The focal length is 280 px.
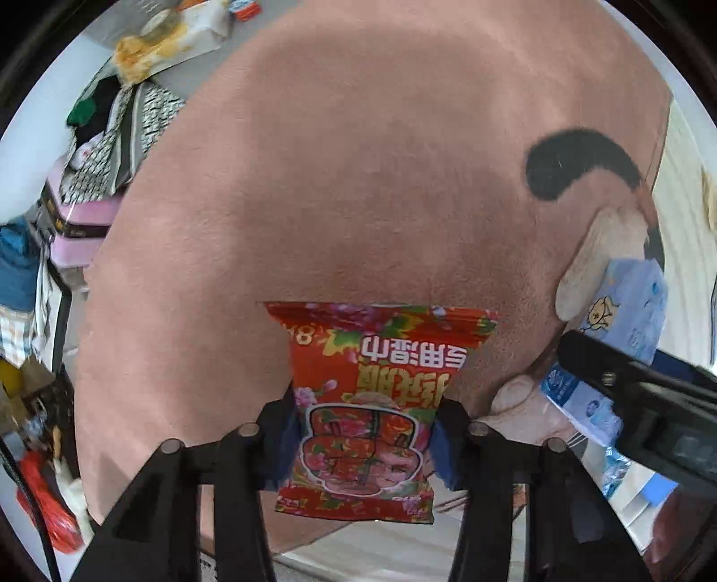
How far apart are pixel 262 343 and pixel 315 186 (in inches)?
2.63

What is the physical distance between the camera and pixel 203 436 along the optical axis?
0.122 m

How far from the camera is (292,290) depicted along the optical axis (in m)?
0.105

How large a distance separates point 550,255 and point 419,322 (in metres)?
0.073

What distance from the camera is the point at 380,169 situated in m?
0.095

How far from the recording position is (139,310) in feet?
0.353

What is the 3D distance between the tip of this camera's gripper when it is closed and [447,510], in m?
0.112

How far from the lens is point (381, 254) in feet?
0.333

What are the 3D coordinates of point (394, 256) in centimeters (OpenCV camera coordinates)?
(1.2, -1.8, 10.2)

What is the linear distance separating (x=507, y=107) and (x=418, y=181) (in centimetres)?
6.1

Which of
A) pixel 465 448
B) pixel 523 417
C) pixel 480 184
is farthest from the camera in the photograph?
pixel 523 417

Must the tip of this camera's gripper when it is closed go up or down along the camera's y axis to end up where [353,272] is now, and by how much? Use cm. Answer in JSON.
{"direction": "up", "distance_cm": 4.7}

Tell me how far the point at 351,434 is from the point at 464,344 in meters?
0.050

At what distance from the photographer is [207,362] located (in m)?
0.112

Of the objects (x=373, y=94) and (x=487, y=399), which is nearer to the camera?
(x=373, y=94)

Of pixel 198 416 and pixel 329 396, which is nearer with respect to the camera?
pixel 329 396

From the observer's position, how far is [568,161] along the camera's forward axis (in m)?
0.089

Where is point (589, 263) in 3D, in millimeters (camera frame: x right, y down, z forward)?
(113, -20, 99)

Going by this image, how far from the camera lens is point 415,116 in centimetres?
8.9

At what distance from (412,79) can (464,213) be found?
0.063 metres

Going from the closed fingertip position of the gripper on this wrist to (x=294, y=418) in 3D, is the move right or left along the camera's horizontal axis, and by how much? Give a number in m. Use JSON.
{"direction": "left", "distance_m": 0.023}

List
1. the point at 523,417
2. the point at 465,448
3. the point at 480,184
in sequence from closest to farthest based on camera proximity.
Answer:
the point at 465,448 → the point at 480,184 → the point at 523,417

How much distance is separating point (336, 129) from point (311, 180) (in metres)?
0.023

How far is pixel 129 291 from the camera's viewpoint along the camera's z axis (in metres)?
0.105

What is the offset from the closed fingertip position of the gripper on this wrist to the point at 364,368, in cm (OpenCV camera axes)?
(0.1, -1.4, -4.4)

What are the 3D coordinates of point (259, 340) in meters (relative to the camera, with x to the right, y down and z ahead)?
(-0.043, 0.015, 0.109)
